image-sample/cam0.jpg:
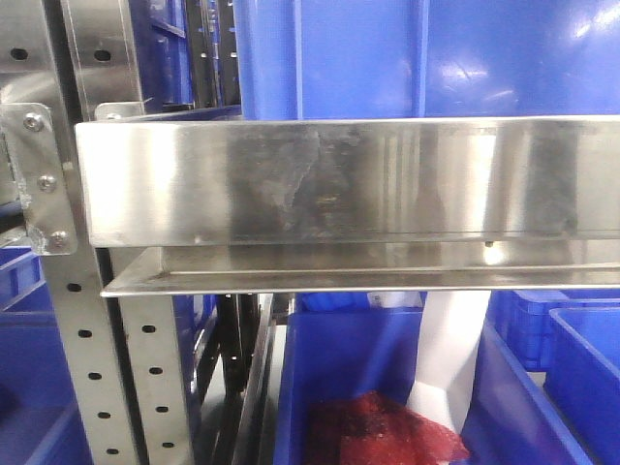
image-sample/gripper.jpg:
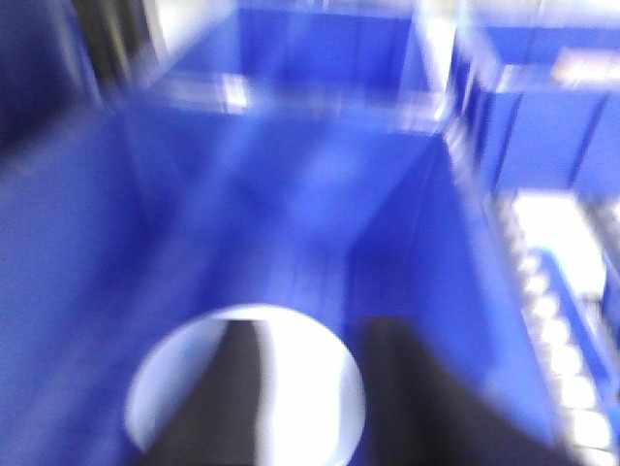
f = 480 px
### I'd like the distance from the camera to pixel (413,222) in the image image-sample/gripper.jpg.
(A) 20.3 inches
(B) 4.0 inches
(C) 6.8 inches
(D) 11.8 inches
A

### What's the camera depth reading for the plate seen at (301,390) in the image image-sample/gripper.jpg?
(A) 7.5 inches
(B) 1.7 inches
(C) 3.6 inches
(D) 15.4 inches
D

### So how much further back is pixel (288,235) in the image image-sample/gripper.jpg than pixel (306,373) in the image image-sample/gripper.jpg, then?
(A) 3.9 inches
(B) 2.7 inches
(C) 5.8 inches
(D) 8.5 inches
C

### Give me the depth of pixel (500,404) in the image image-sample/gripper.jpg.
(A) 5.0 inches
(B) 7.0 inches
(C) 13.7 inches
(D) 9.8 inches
D

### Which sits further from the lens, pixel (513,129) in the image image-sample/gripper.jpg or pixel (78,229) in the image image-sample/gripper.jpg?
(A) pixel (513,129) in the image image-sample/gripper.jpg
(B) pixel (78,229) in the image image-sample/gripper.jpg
A

